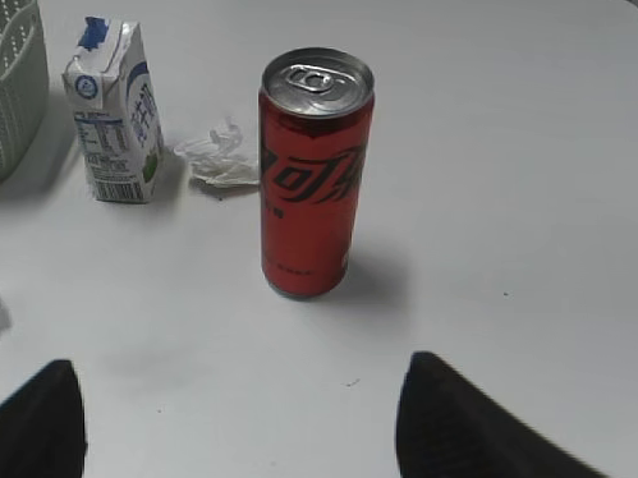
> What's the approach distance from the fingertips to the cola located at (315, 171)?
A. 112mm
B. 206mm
B.
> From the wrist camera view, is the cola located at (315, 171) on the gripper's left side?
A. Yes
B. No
B.
